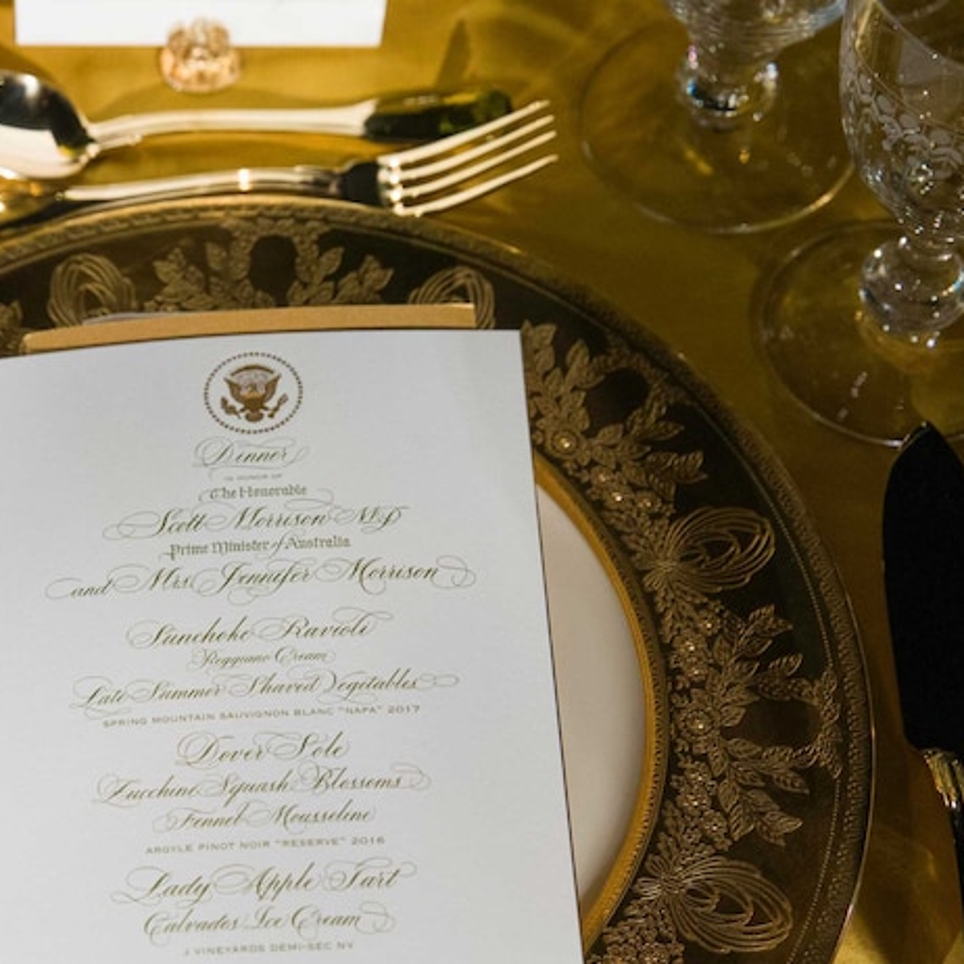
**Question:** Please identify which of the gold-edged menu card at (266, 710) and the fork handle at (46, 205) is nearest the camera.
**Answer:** The gold-edged menu card

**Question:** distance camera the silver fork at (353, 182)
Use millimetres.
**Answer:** 656 millimetres

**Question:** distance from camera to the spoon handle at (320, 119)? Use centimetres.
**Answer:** 67 centimetres

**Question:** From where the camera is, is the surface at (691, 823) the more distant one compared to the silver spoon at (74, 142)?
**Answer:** No

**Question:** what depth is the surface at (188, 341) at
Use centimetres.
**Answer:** 59 centimetres

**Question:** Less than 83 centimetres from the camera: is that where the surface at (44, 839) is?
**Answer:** Yes

